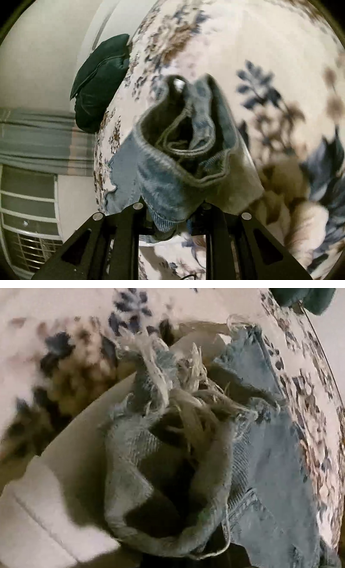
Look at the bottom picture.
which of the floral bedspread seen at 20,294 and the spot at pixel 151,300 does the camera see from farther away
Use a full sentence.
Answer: Between the floral bedspread seen at 20,294 and the spot at pixel 151,300, the more distant from the lens is the spot at pixel 151,300.
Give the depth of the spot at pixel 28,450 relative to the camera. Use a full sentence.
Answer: The spot at pixel 28,450 appears at a camera distance of 101 millimetres.
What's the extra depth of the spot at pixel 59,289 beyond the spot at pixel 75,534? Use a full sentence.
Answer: Seen from the camera, the spot at pixel 59,289 lies further off than the spot at pixel 75,534 by about 42 millimetres.
